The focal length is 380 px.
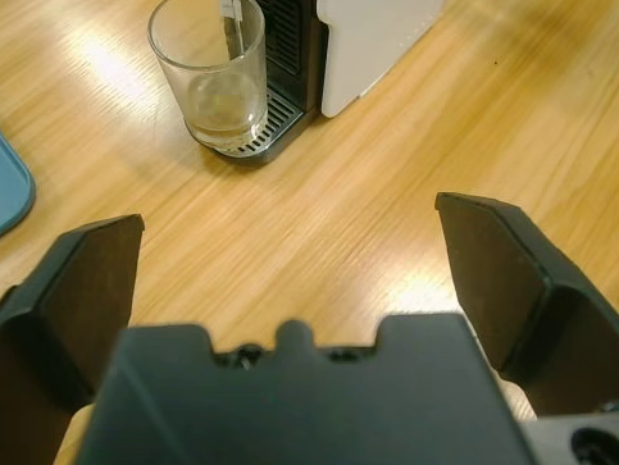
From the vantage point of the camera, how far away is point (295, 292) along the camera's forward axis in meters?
0.28

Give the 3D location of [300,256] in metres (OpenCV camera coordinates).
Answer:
(-0.007, 0.019, 0.292)

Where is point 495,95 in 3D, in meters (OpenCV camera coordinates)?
(0.172, -0.127, 0.366)

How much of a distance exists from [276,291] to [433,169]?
6.68 inches

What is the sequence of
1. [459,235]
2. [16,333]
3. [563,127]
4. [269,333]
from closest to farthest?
[16,333] → [459,235] → [269,333] → [563,127]

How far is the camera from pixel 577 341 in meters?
0.07

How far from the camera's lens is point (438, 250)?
300 millimetres

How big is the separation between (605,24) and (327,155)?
0.34 meters

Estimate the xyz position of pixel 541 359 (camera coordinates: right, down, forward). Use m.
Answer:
(0.049, 0.027, 0.082)

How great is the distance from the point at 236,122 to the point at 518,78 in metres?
0.28

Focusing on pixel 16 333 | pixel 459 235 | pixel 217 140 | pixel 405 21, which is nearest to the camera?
pixel 16 333

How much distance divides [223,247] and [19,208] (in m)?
0.16

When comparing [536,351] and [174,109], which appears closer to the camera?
[536,351]

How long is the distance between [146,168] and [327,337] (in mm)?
204

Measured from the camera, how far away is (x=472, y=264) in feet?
0.34

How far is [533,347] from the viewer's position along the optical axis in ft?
0.27

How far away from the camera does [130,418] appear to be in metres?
0.04

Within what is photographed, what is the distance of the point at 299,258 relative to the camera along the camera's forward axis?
0.29m

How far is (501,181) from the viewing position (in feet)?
1.08

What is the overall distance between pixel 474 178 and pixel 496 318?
26.4 cm

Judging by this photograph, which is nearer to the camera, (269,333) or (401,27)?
(269,333)

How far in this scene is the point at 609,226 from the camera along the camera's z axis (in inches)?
12.45

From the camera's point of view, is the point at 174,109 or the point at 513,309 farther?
the point at 174,109
